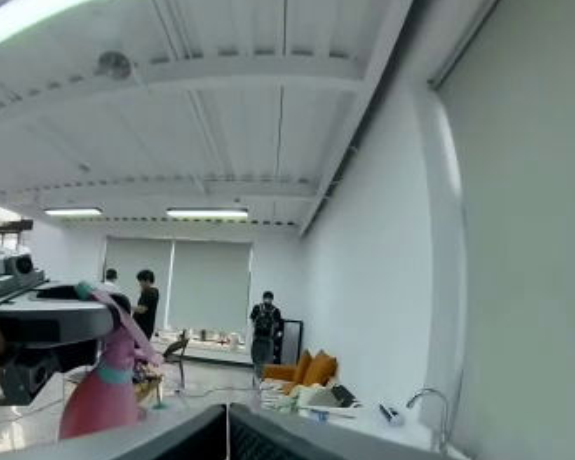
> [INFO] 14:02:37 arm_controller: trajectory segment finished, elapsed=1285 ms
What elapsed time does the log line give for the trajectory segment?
The log line gives an elapsed time of 1285 ms.
> Please compare the spot at (x=119, y=257) and the spot at (x=209, y=145) and say which is nearer to the camera.
the spot at (x=209, y=145)
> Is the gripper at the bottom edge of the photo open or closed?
The gripper looks closed, with its two dark fingers nearly touching.
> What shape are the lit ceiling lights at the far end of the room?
Long, thin rectangles
> What's the distance to the spot at (x=365, y=297) from the camera position? [m]
1.88 meters
> Not the pixel distance, the real one: how far is the spot at (x=209, y=145) from the pink bottle near (x=91, y=398)? [m]
2.65 meters
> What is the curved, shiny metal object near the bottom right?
It is a faucet.
